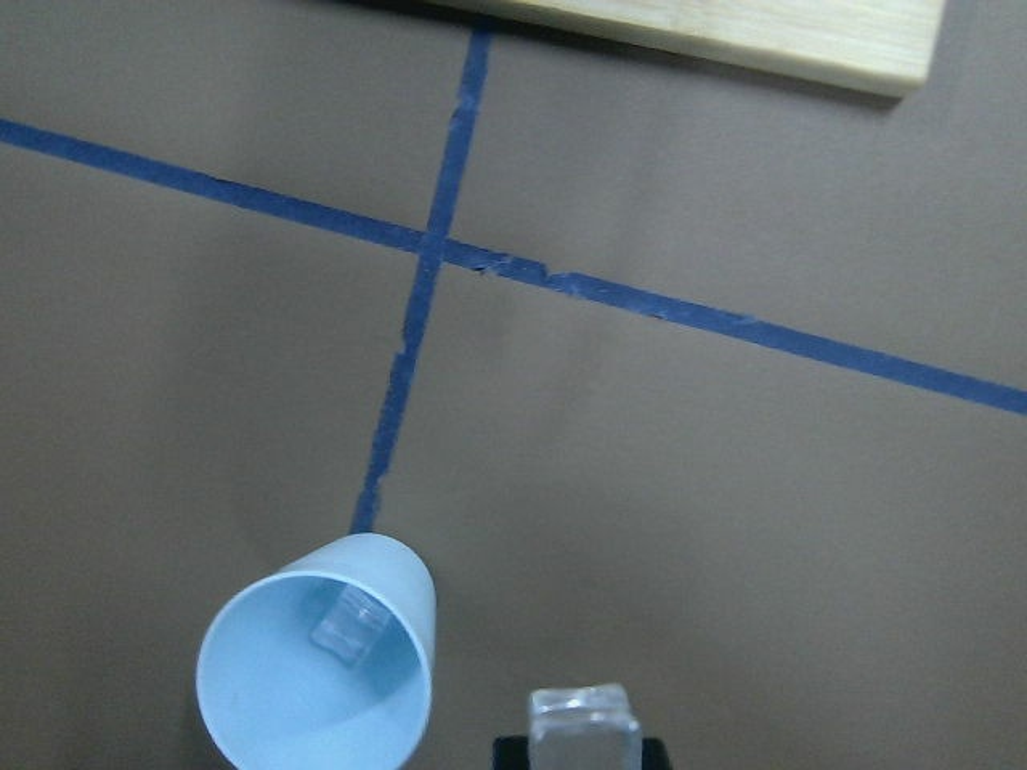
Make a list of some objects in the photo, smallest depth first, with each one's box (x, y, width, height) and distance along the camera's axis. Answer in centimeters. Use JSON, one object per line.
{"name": "clear plastic block", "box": [530, 683, 112, 87], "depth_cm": 14.7}
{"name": "light blue cup", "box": [196, 534, 239, 236], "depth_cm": 31.1}
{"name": "clear plastic block", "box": [311, 584, 81, 83], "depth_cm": 32.0}

